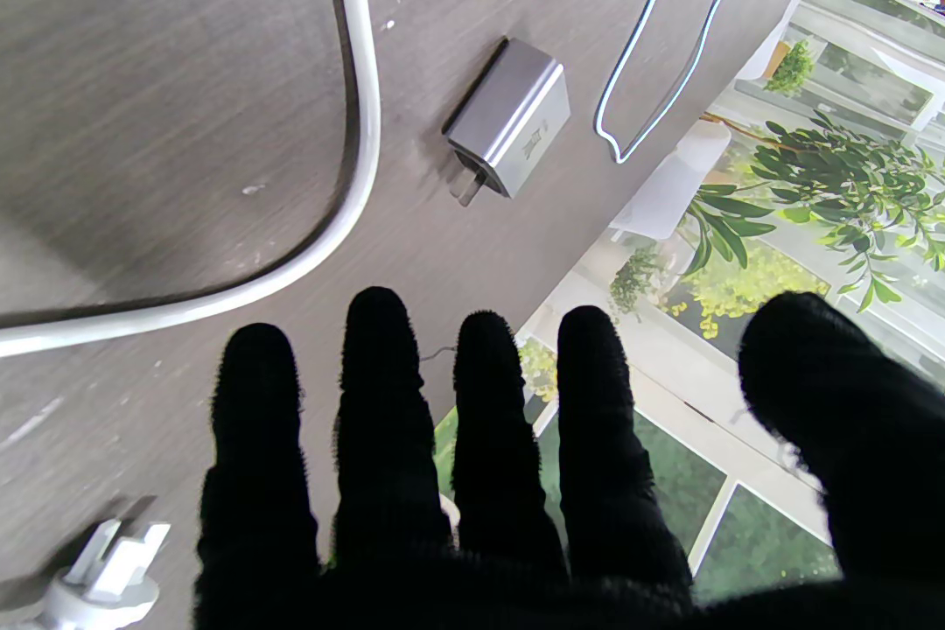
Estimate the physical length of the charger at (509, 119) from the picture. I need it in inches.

3.2 in.

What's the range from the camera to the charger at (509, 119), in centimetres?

20.5 cm.

